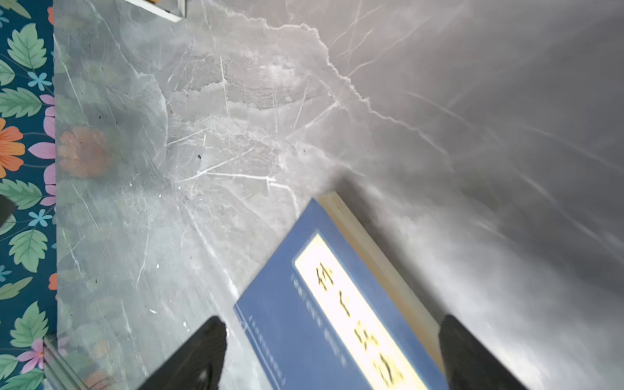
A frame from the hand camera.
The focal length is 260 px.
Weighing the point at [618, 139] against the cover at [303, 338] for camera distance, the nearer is the point at [618, 139].
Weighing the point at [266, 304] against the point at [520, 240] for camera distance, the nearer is the point at [520, 240].
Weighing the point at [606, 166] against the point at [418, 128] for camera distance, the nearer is the point at [606, 166].
